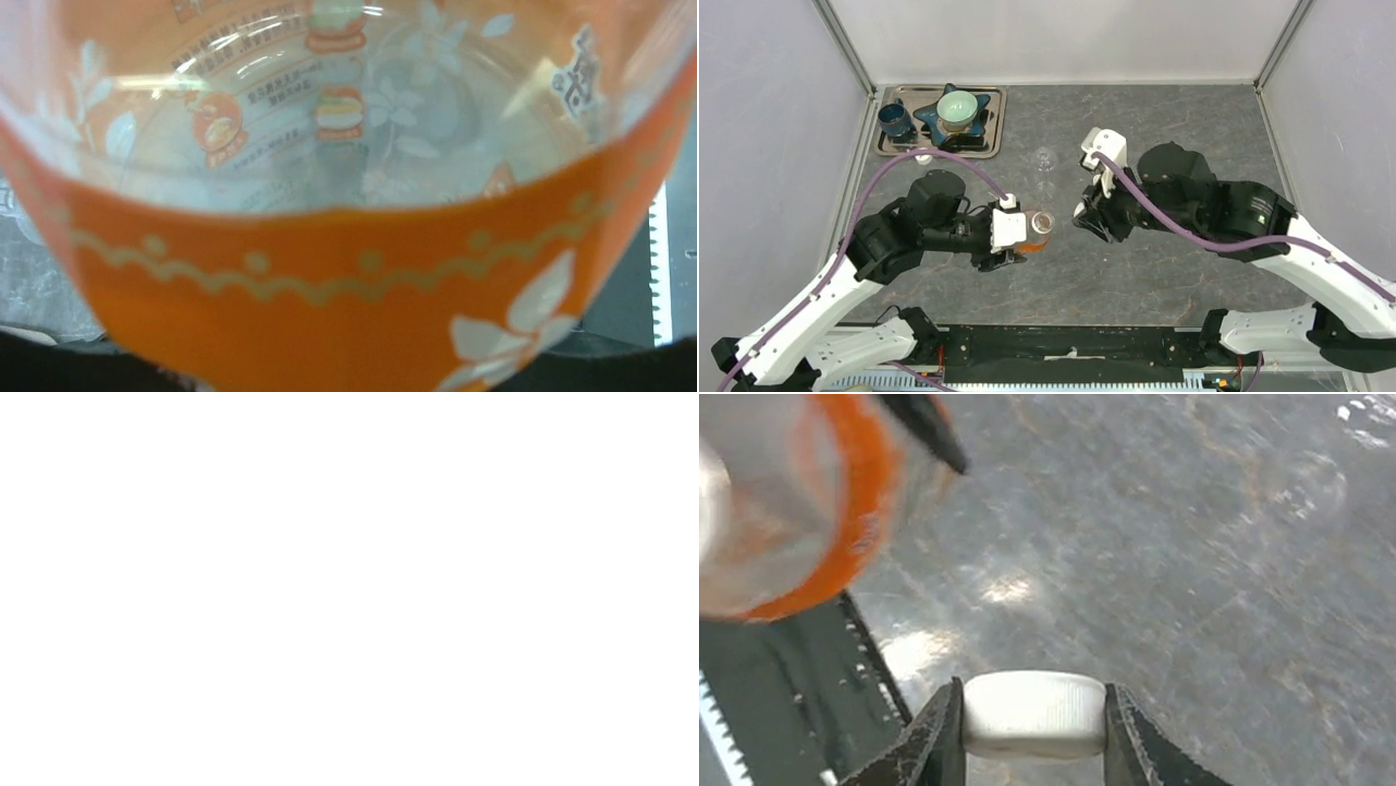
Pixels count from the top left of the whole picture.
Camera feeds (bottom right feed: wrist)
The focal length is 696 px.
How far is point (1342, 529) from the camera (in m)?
0.505
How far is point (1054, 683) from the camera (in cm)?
13.5
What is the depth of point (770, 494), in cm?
12.9
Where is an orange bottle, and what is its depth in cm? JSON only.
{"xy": [715, 471], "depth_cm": 10.8}
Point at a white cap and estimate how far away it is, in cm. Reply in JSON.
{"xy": [1034, 716], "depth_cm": 13.3}
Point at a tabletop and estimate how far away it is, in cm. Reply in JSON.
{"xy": [1192, 533], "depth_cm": 51.1}
